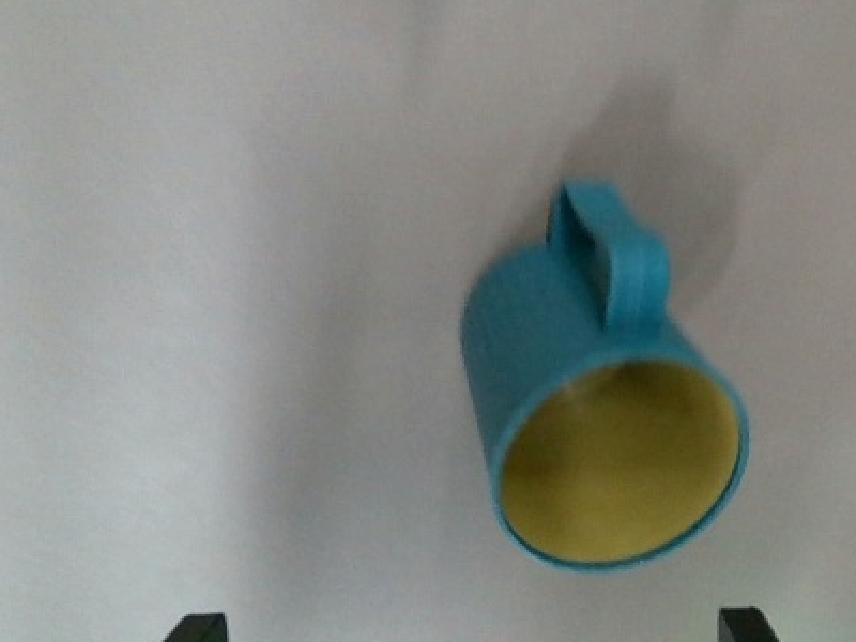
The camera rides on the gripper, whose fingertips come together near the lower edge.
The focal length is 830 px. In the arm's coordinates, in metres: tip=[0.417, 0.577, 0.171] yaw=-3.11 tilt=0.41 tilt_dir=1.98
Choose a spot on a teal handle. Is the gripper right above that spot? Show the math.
Teal handle: at (615, 251)
Spot straight below the gripper: (426, 275)
Error right in the image ~ 0.048 m
Error up in the image ~ 0.040 m
Image right, in the arm's axes = (cos(yaw), sin(yaw)) = (cos(-3.11), sin(-3.11)) = (-1.000, -0.032)
Image up, in the arm's axes = (-sin(yaw), cos(yaw)) = (0.032, -1.000)
Move = error right * image right + error up * image up = 0.048 * (-1.000, -0.032) + 0.040 * (0.032, -1.000) = (-0.047, -0.042) m
New position = tip + move = (0.417, 0.577) + (-0.047, -0.042) = (0.370, 0.535) m
Distance to move = sqrt((-0.047)**2 + (-0.042)**2) = 0.063 m
Lined up (within 0.02 m)? 0.063 >= 0.02, so no
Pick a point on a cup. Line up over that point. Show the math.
Cup: at (566, 369)
Spot straight below the gripper: (426, 275)
Error right in the image ~ 0.032 m
Error up in the image ~ 0.013 m (measured parallel to the ground, though from here the point appears below the landing spot)
Image right, in the arm's axes = (cos(yaw), sin(yaw)) = (cos(-3.11), sin(-3.11)) = (-1.000, -0.032)
Image up, in the arm's axes = (-sin(yaw), cos(yaw)) = (0.032, -1.000)
Move = error right * image right + error up * image up = 0.032 * (-1.000, -0.032) + 0.013 * (0.032, -1.000) = (-0.032, -0.014) m
New position = tip + move = (0.417, 0.577) + (-0.032, -0.014) = (0.385, 0.563) m
Distance to move = sqrt((-0.032)**2 + (-0.014)**2) = 0.035 m
Lined up before the move (within 0.02 m)? 0.035 >= 0.02, so no
